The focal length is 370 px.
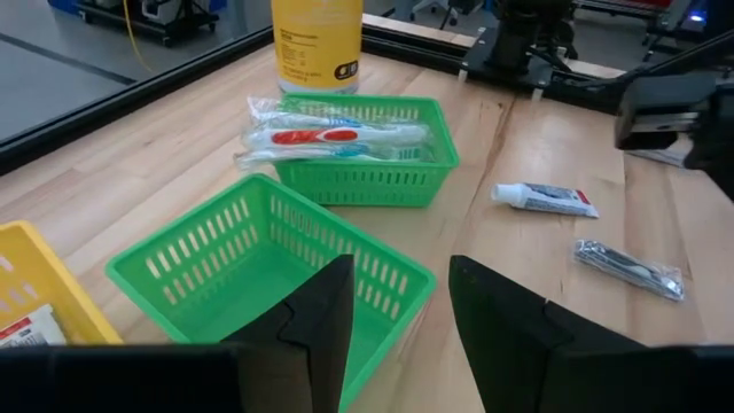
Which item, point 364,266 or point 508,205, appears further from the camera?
point 508,205

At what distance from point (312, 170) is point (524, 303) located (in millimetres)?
234

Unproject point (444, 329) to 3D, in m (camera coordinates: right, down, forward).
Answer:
(0.050, 0.081, 0.250)

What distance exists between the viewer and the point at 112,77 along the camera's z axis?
2222 millimetres

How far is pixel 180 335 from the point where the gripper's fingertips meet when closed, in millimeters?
129

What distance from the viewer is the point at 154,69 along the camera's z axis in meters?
2.335

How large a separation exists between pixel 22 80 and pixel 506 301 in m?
2.970

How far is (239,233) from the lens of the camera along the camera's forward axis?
0.880 ft

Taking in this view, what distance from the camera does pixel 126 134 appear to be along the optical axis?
38.9cm

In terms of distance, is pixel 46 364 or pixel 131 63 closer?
pixel 46 364

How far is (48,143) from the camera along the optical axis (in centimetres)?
35.6

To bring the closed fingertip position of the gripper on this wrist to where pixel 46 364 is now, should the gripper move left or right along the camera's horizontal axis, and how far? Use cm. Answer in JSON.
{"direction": "left", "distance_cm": 4.1}

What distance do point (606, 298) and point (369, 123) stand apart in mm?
238

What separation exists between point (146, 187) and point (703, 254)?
1.617 feet

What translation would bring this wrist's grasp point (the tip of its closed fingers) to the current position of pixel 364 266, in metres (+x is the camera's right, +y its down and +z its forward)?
(-0.014, 0.017, 0.130)

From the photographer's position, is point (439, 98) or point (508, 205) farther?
point (439, 98)

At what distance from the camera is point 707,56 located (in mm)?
420

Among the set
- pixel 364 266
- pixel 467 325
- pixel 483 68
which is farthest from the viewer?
pixel 483 68

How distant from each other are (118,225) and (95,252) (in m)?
0.029

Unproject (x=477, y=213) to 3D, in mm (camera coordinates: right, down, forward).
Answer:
(97, 4, 335)

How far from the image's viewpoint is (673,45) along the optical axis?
120.45 inches

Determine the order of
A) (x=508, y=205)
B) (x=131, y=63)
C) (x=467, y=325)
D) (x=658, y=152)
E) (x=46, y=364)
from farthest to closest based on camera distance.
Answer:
(x=131, y=63) → (x=658, y=152) → (x=508, y=205) → (x=467, y=325) → (x=46, y=364)

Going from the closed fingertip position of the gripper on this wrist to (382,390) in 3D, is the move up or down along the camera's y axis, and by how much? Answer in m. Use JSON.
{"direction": "down", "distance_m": 0.088}

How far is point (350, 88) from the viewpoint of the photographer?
47.7cm

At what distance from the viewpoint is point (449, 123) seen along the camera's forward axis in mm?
448

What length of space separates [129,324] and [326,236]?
0.139 m

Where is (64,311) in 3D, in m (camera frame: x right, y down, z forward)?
(-0.185, 0.061, 0.222)
